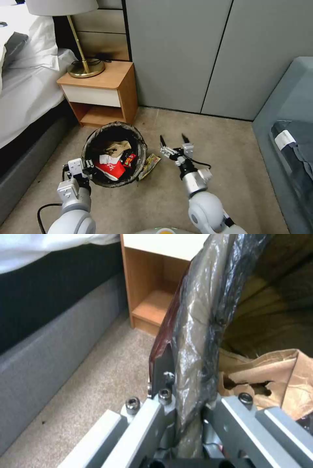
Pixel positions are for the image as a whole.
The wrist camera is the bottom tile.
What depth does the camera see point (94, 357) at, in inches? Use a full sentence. Point (94, 357) has a depth from the camera of 24.4 inches.
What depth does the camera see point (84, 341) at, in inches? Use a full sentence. Point (84, 341) has a depth from the camera of 22.8 inches.
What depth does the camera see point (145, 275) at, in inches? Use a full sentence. Point (145, 275) has a depth from the camera of 27.7 inches.
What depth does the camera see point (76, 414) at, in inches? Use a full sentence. Point (76, 414) has a depth from the camera of 19.1 inches.
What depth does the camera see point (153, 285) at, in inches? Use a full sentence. Point (153, 285) has a depth from the camera of 30.9 inches.
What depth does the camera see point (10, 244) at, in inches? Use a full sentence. Point (10, 244) has a depth from the camera of 12.6 inches.
